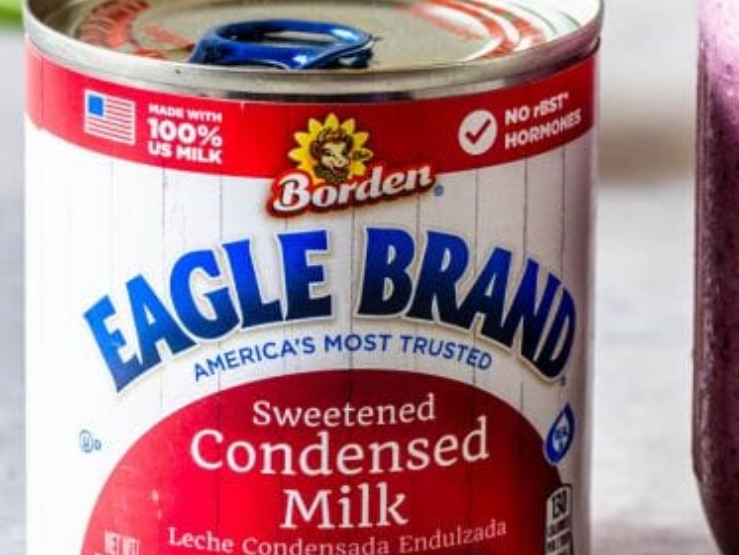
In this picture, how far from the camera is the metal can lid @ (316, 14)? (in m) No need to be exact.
0.64 metres

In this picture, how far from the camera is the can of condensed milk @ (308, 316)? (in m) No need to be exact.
0.60 metres

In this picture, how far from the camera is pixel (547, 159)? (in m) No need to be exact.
0.61 metres

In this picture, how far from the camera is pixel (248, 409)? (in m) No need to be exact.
0.60 metres

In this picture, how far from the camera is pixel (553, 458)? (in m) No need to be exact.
0.62 metres

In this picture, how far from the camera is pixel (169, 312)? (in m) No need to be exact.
0.60 metres

